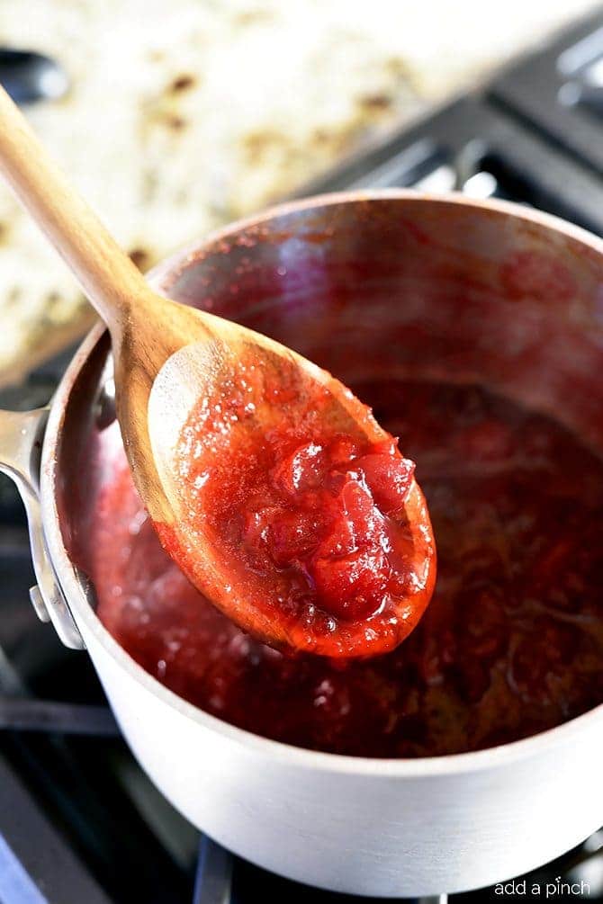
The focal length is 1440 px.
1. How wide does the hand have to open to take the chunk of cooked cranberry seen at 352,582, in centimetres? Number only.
1.5
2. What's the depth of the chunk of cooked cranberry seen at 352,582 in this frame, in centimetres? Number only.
33.7
